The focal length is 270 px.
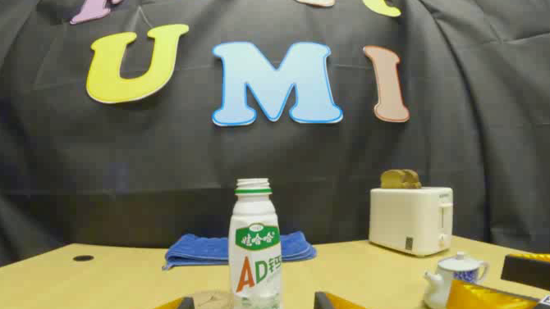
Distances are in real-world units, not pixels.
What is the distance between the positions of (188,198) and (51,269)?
0.407 metres

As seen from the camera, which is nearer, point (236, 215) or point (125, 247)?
point (236, 215)

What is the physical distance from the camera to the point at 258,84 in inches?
26.91

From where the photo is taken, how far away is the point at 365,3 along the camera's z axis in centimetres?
82.9

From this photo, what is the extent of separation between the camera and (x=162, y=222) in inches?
24.16

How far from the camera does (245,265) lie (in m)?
0.244

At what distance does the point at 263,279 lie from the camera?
242mm

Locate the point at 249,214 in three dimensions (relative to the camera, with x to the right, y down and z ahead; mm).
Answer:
(-24, 67, 252)

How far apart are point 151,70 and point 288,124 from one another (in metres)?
0.424

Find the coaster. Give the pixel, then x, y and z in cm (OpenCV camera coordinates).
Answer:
(213, 304), at (-8.4, 24.5, 31.3)

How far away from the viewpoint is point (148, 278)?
40.6 centimetres

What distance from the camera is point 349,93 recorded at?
72.0 centimetres

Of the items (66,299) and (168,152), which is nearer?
(66,299)

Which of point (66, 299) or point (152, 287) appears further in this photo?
point (152, 287)

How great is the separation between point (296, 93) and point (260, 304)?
590mm

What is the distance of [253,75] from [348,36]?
37.5 centimetres

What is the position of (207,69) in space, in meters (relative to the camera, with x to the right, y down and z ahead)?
(-0.180, -0.275, 0.681)

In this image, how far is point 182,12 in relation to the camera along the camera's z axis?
717 mm
